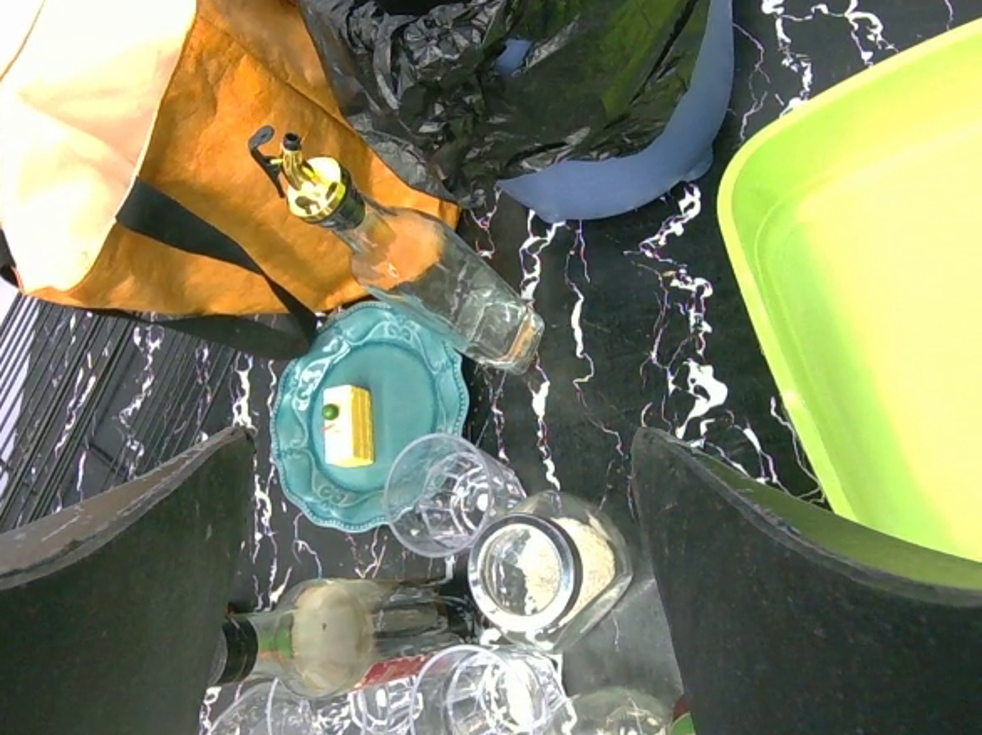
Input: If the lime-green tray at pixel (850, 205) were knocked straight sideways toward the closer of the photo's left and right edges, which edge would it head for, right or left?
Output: Right
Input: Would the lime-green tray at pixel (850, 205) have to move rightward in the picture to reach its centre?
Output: No
